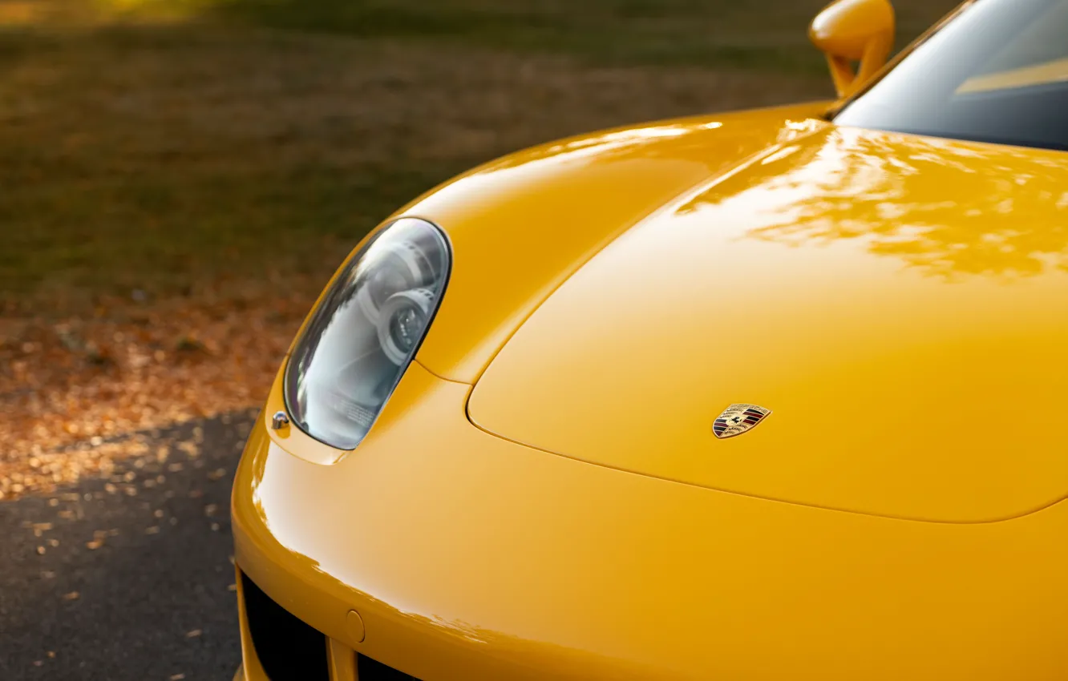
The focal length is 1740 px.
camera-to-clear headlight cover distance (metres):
2.6
